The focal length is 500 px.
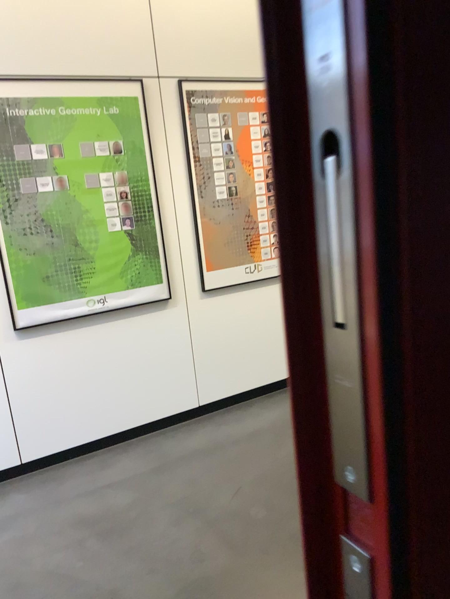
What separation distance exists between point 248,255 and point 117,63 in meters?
1.41

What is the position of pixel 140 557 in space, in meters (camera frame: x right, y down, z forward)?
(-0.34, 1.09, 2.06)

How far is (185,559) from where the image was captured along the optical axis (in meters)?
2.02

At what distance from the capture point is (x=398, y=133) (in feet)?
0.84

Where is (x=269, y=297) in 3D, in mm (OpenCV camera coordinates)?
(321, 30, 3510)

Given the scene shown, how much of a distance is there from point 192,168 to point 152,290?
792 millimetres

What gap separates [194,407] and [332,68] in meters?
3.20

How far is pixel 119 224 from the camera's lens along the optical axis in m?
2.89

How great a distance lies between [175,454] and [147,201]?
4.87 ft

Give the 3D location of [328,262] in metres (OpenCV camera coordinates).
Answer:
(0.06, -0.02, 0.27)

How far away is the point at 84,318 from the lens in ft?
9.43

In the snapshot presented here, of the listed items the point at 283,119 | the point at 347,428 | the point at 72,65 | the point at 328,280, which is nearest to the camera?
the point at 283,119

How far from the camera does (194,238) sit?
10.4 feet

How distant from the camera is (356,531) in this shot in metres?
0.32

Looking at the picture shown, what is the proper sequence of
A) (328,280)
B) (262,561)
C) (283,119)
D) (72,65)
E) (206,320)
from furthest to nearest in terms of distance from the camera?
(206,320)
(72,65)
(262,561)
(328,280)
(283,119)

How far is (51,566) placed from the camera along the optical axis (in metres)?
2.05

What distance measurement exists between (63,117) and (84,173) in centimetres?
31

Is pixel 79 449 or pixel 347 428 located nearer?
pixel 347 428

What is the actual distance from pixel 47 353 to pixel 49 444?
0.55 metres

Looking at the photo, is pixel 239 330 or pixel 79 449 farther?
pixel 239 330

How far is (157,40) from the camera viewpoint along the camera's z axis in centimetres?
288

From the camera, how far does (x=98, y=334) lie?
116 inches

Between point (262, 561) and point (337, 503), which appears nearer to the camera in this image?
point (337, 503)
